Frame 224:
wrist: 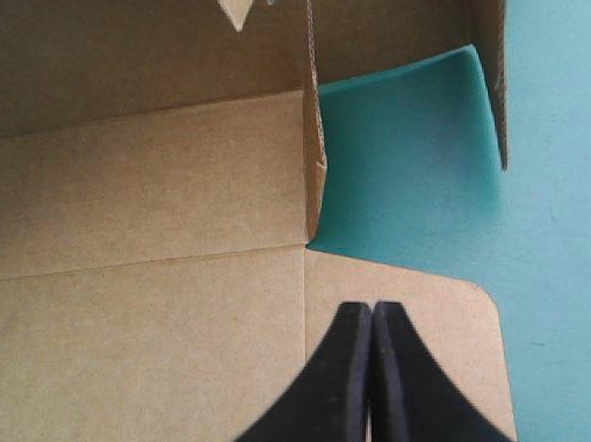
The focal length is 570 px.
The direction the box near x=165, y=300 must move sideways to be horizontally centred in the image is right.
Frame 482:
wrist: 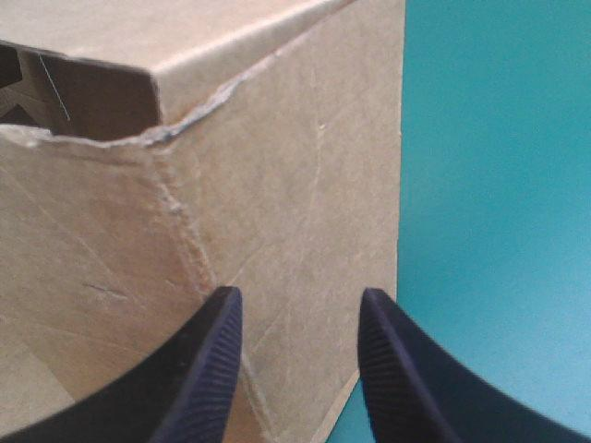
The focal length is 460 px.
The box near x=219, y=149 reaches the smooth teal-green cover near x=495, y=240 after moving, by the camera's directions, 13.4 cm to the right, 3.5 cm down and 16.3 cm forward.
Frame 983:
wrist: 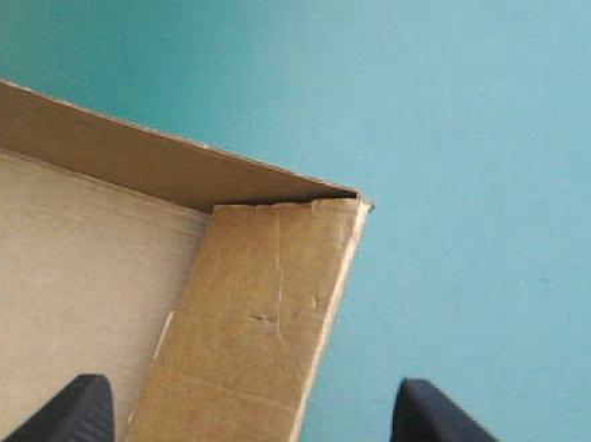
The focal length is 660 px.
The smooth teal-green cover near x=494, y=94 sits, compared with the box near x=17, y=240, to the right in the photo.
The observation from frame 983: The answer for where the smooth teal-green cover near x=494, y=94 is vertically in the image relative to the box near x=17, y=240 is up.
